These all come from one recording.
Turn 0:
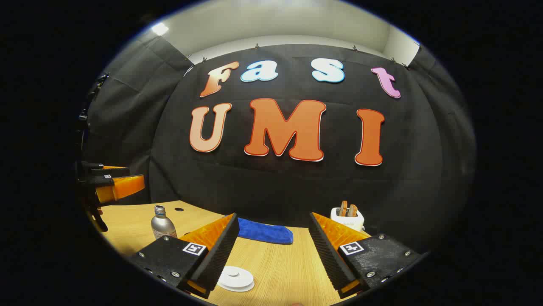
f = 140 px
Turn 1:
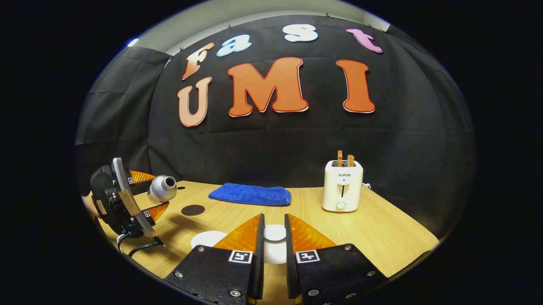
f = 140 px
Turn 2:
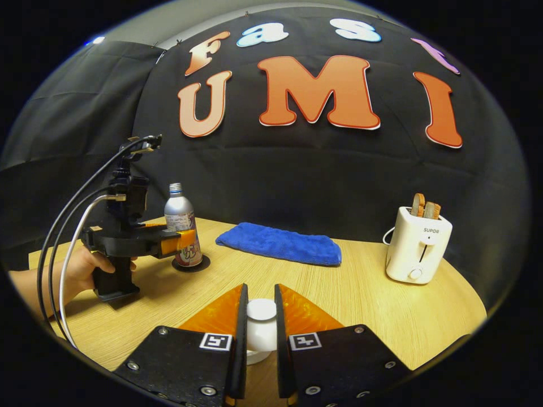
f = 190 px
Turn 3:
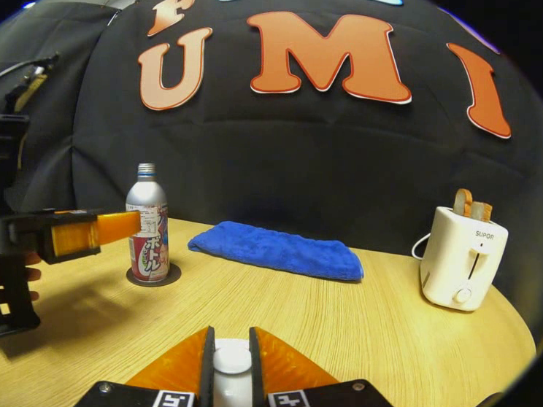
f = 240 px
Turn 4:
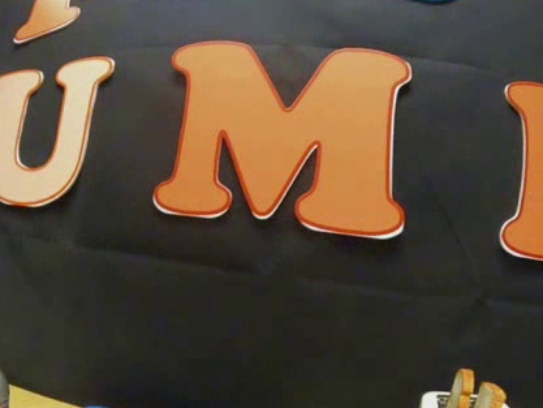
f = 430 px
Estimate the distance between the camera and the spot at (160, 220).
59.3 centimetres
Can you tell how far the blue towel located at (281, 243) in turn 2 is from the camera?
46.1 centimetres
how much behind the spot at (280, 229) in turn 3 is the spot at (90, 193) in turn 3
18.1 centimetres
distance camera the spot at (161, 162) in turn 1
75.8 centimetres
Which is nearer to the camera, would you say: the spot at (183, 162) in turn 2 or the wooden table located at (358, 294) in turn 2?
The wooden table located at (358, 294) in turn 2
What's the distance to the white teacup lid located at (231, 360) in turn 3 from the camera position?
9.7 centimetres
